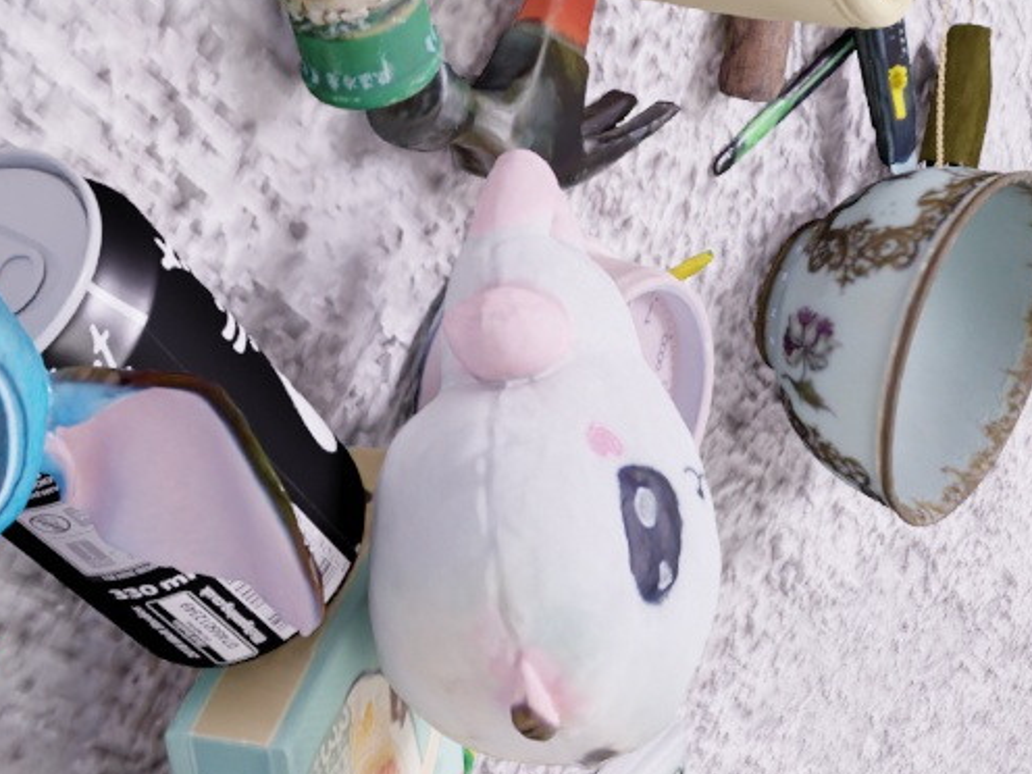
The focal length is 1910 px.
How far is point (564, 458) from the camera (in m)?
0.511
